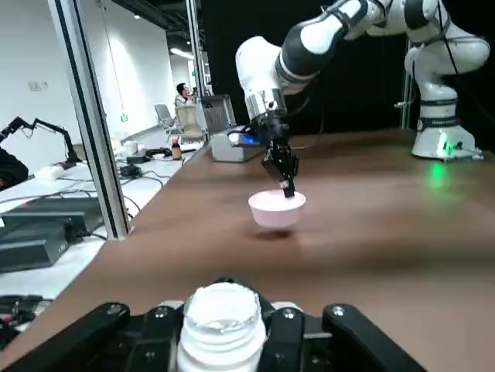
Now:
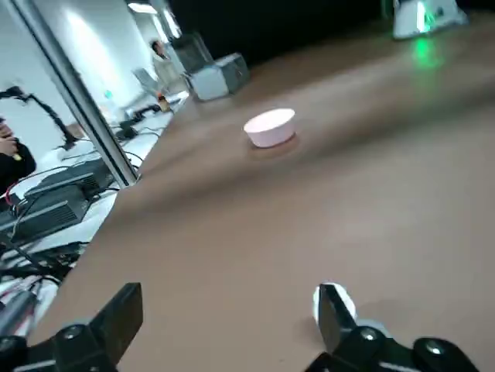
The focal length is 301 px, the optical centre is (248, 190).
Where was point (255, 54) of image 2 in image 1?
hidden
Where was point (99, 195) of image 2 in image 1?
[82, 238]
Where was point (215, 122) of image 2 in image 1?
[223, 189]
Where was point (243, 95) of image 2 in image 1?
[256, 166]
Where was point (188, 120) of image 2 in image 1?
[196, 177]
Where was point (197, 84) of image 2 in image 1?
[214, 144]
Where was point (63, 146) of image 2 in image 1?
[63, 164]
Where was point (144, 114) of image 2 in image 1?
[154, 156]
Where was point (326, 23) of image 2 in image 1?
[348, 118]
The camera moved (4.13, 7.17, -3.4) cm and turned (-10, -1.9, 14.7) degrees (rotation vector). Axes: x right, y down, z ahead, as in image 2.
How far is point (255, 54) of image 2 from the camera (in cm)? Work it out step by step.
Match in image 1: hidden, so can't triangulate
Depth ≈ 172.2 cm
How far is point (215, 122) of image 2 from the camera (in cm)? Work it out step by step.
Match in image 1: (223, 189)
Lens distortion: small
Without the rotation = (223, 189) rotated by (10, 1.9, -14.7) degrees = (226, 142)
Parallax in y = 142 - 122 = 20 px
Pixels from centre = 142 - 190 = -48 px
Depth = (focal length * move down - pixels from centre * move ahead) / parallax = (301 * 7.17 - (-48) * (-3.4)) / 20 = (2158.17 - 163.2) / 20 = 1994.97 / 20 = 99.7 cm
